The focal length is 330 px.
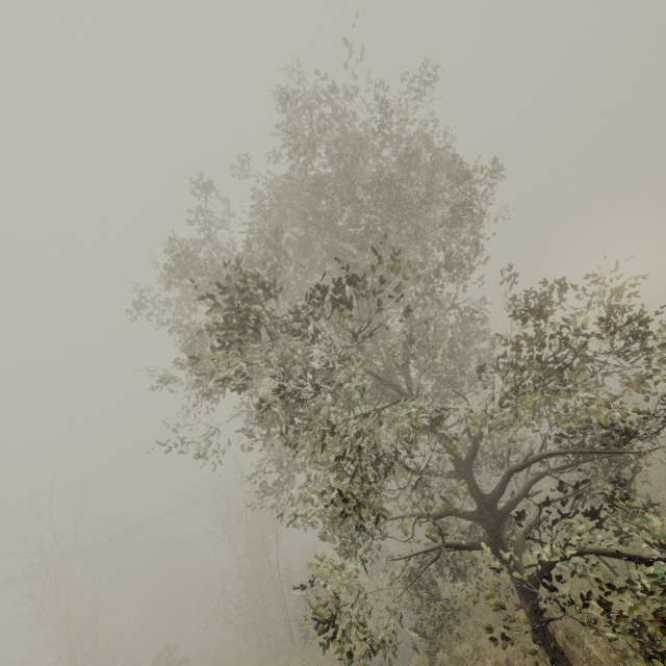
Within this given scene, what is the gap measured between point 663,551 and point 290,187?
9797mm

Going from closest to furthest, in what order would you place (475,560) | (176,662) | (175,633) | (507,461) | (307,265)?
(507,461) → (307,265) → (475,560) → (176,662) → (175,633)

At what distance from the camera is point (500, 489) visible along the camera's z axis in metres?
7.88

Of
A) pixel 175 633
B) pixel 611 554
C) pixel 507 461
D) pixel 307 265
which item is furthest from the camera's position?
pixel 175 633

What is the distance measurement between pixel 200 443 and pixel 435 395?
8.08m

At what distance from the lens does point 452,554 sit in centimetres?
1110

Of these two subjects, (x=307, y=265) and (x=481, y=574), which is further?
(x=481, y=574)

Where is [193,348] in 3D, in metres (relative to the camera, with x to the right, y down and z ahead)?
(-3.54, 0.38, 8.41)

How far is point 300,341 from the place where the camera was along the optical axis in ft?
17.8

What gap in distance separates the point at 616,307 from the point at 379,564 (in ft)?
78.5

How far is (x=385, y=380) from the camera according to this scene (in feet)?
26.5

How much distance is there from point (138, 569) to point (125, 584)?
1849 millimetres

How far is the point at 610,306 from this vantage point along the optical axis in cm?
648

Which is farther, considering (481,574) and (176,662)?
(176,662)

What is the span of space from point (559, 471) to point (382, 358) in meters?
5.24

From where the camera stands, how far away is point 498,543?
780cm

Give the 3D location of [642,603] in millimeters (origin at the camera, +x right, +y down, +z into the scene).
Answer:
(4746, 4140, 5105)

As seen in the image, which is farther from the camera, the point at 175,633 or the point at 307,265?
the point at 175,633

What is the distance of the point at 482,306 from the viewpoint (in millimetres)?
8406

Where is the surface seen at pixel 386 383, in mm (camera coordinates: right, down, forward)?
(1282, 1208, 7969)

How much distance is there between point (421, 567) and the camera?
1204 cm
